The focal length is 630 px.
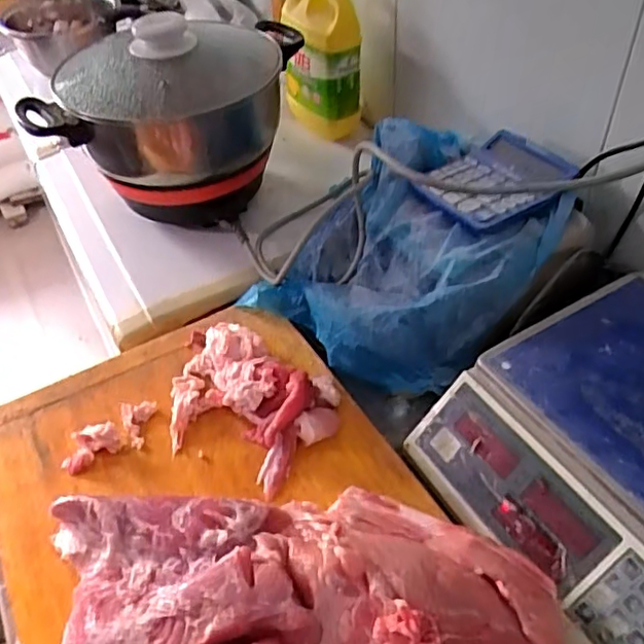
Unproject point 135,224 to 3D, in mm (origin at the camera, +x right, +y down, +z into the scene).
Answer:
(-266, -138, 891)

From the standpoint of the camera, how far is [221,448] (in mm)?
626

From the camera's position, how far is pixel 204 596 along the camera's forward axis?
1.449 feet

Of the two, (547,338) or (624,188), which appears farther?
(624,188)

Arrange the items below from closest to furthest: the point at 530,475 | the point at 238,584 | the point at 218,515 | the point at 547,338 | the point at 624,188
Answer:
the point at 238,584 → the point at 218,515 → the point at 530,475 → the point at 547,338 → the point at 624,188

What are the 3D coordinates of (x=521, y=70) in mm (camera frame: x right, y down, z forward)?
(367, -464, 1153)

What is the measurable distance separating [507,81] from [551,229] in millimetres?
632

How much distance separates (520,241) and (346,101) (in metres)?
0.532

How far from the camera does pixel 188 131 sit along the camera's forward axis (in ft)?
2.403

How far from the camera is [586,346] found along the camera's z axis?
1.945 ft

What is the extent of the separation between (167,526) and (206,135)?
46.8 centimetres

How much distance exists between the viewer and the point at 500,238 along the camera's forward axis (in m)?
0.643

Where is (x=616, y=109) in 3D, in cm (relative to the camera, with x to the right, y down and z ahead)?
(30.9, -22.2, 65.5)

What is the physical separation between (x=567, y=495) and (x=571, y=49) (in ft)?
3.031

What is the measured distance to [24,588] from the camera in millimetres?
522

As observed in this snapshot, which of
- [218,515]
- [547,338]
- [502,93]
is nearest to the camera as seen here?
[218,515]

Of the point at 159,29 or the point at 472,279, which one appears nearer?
the point at 472,279

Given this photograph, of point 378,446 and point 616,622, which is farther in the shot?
point 378,446

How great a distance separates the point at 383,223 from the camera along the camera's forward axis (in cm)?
71.4

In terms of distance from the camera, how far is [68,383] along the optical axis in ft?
2.223

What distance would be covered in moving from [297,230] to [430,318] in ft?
0.990

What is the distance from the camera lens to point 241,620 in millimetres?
432

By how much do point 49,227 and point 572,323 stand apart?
7.162ft
